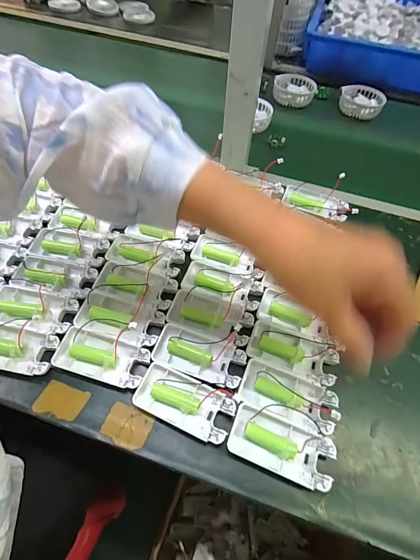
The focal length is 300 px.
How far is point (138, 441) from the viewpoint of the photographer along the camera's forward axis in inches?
11.19

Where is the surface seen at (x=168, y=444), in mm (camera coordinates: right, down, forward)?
(-40, 155, 286)

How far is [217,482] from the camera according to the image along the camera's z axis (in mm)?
271

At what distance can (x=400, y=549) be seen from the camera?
0.816 ft

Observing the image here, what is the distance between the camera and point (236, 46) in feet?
1.161

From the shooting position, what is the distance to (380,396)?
316 millimetres

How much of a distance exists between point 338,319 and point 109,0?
1.145 metres

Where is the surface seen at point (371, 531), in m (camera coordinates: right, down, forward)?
(0.136, 0.211, 0.254)

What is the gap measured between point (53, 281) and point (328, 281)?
311 mm

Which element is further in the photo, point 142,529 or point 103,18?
point 103,18

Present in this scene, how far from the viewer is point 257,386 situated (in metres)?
0.307

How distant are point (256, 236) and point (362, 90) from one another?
2.217 feet

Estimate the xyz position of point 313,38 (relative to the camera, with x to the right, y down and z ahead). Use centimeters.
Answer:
(23.9, -55.7, 69.7)

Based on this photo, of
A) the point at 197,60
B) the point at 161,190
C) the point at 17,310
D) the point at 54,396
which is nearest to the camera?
the point at 161,190

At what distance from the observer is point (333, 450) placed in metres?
0.278

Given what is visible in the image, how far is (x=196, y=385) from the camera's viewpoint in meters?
0.308

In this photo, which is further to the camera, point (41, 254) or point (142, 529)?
point (142, 529)

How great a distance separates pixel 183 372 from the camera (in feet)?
1.021

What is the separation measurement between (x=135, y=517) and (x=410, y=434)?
0.790 meters

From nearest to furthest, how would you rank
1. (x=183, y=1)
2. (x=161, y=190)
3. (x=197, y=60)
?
(x=161, y=190) < (x=197, y=60) < (x=183, y=1)

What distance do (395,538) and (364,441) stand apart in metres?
0.072

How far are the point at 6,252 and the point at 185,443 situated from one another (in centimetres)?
31.5
